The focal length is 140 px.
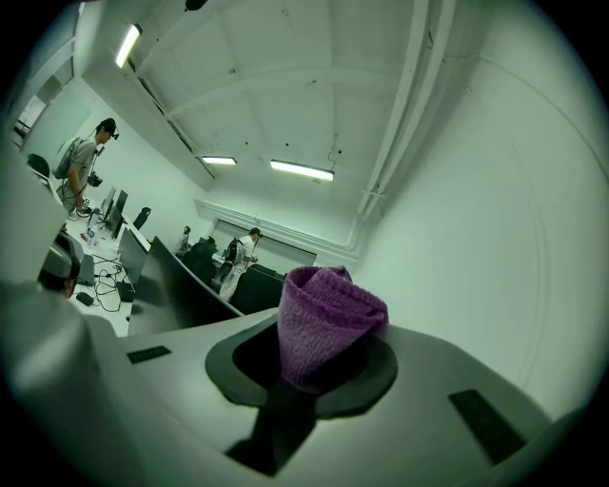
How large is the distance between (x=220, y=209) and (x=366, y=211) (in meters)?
4.05

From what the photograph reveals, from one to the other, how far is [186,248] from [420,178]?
5.15 metres

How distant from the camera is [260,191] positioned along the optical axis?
167.04 inches

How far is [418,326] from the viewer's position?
0.73 m

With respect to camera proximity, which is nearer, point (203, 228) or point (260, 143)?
point (260, 143)

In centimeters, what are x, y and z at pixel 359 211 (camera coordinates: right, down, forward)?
(119.6, -58.8, 296.4)

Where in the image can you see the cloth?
(327,322)

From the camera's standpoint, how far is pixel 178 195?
12.144ft

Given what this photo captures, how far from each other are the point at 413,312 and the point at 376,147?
2398mm

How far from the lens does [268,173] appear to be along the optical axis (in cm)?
378.3

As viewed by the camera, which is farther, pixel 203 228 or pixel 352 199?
pixel 203 228

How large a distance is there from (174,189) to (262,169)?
9.707ft

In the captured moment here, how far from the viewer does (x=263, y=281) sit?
1.60 metres

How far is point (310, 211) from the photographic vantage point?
3797 millimetres

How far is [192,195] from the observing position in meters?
4.23

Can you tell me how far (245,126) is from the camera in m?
2.46

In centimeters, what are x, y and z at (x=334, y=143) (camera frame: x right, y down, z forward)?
(54.8, -171.3, 226.8)

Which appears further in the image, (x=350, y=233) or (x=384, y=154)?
(x=350, y=233)
